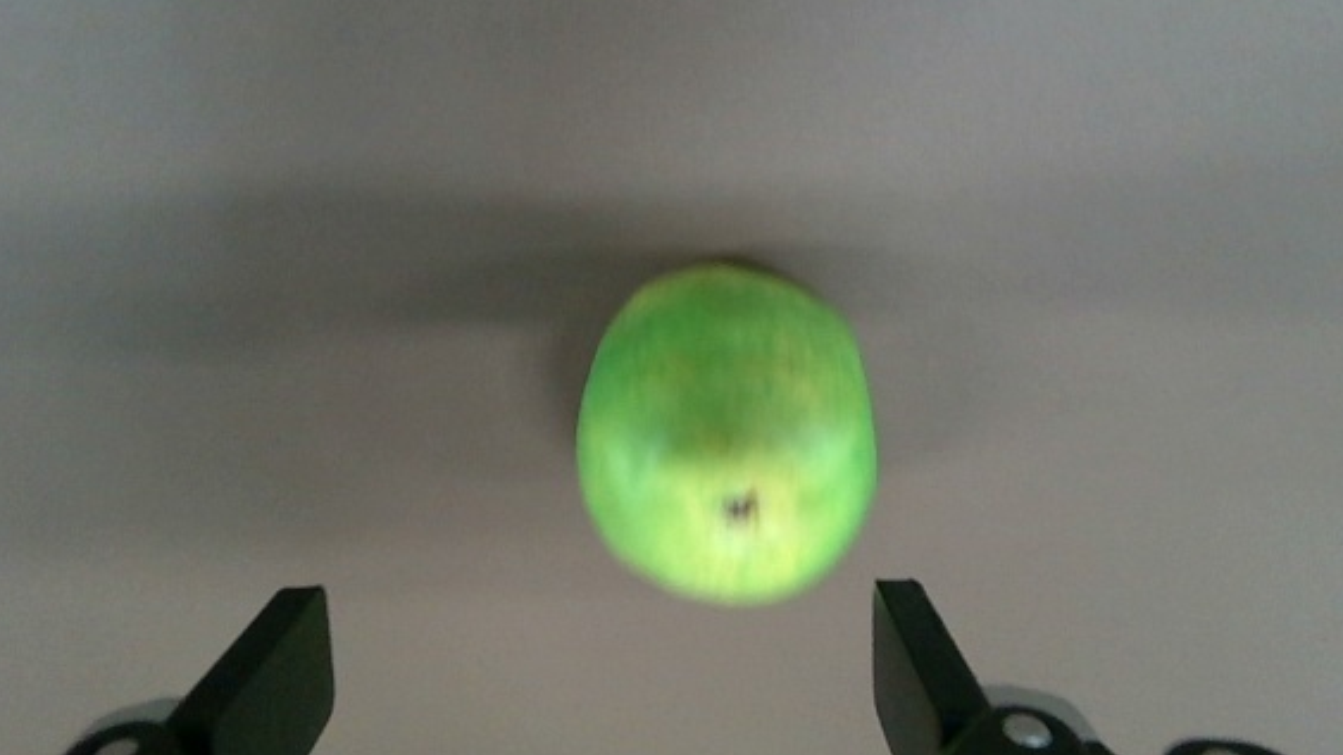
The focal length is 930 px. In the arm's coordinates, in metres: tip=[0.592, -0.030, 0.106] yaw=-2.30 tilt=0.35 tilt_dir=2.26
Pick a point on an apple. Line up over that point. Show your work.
Apple: at (722, 415)
Where the gripper would land: (627, 409)
Gap right in the image ≈ 0.022 m
Gap up in the image ≈ 0.002 m
Image right, in the arm's axes = (cos(yaw), sin(yaw)) = (cos(-2.30), sin(-2.30)) = (-0.666, -0.746)
Image up, in the arm's axes = (-sin(yaw), cos(yaw)) = (0.746, -0.666)
Move = gap right × image right + gap up × image up = 0.022 × (-0.666, -0.746) + 0.002 × (0.746, -0.666) = (-0.013, -0.018) m
Goal = tip + move = (0.592, -0.030) + (-0.013, -0.018) = (0.579, -0.048) m
Length of the move = √((-0.013)² + (-0.018)²) = 0.022 m
Lined up before the move (within 0.02 m)? 0.022 ≥ 0.02, so no
